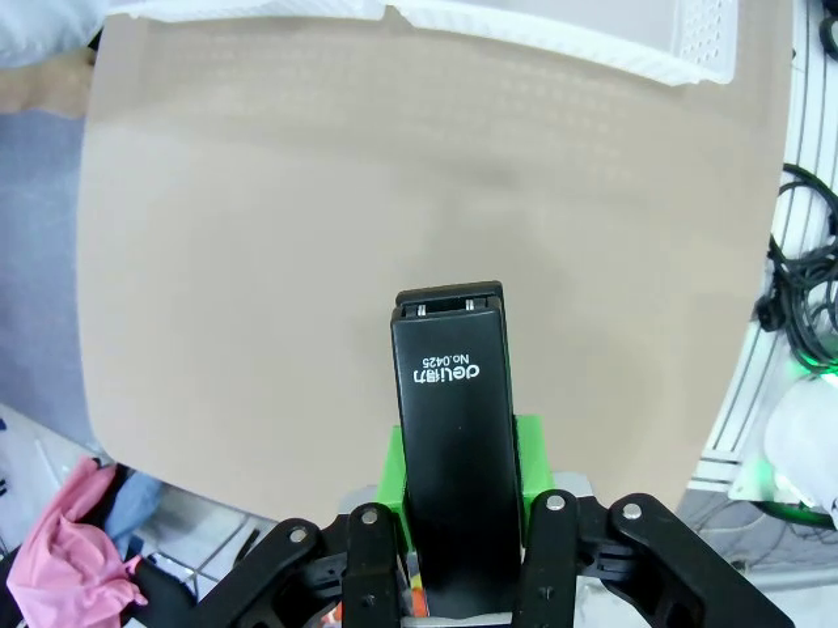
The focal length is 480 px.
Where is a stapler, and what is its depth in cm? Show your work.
Position in the image: (455, 458)
Edges: (404, 454), (516, 446)
Span in the image = √((516 − 404)² + (454 − 446)²) = 112 px
True span ≈ 2.7 cm
Distance = focal length × true span / span in the image = 480 × 2.7 / 112 = 11.6 cm
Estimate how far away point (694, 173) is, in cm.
29.4
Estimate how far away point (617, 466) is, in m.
0.362
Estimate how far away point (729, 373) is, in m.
0.329
